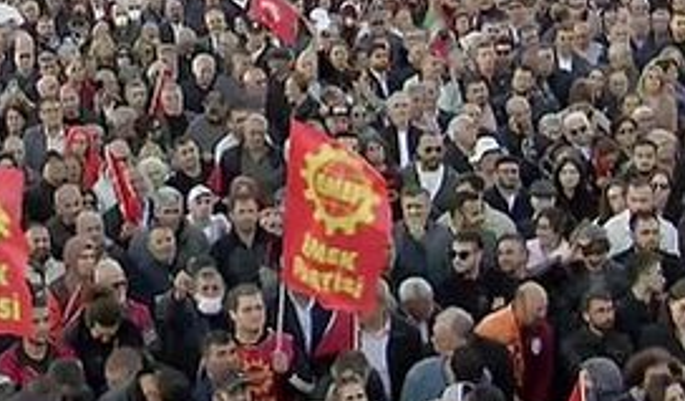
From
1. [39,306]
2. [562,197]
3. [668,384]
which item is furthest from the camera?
[562,197]

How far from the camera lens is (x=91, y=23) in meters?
13.9

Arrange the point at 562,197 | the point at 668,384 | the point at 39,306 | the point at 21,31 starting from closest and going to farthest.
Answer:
the point at 668,384
the point at 39,306
the point at 562,197
the point at 21,31

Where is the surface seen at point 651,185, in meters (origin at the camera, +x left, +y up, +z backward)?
(-1.35, 0.07, -8.45)

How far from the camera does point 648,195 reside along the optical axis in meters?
8.30

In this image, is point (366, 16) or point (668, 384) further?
point (366, 16)

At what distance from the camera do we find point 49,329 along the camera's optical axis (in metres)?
7.32

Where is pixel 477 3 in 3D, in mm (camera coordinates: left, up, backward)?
(-956, 1396, -13524)

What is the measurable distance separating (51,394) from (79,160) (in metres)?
3.22

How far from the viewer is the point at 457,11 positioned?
13.5 m

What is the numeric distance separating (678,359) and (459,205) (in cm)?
186

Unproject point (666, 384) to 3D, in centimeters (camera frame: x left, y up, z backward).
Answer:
(-104, -59, -629)

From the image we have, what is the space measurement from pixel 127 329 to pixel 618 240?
2.26 metres

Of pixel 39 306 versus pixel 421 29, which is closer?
pixel 39 306

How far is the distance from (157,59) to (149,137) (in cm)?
127

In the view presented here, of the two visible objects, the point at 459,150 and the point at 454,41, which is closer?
the point at 459,150

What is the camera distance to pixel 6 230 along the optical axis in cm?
704

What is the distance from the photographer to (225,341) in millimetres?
6827

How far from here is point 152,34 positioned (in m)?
12.6

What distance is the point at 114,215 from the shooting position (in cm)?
904

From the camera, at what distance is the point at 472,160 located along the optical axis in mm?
9748

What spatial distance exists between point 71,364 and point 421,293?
5.12ft

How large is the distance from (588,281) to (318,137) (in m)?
1.23
